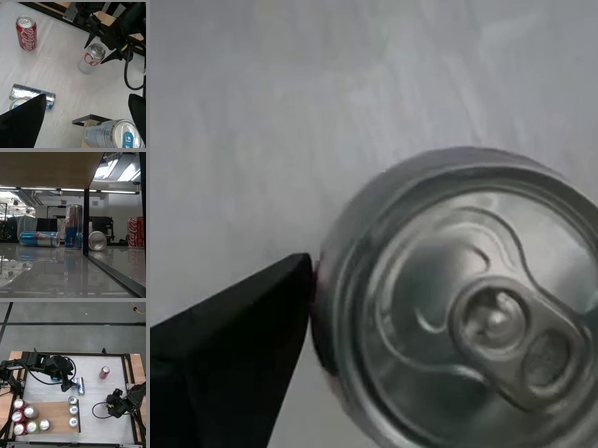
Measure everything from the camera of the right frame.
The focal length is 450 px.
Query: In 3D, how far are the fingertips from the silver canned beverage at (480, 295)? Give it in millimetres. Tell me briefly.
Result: Right now, the silver canned beverage at (480, 295) is 29 millimetres from the gripper tips.
